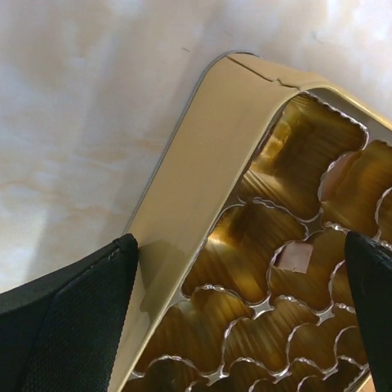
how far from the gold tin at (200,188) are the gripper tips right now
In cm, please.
Close to 3.8 cm.
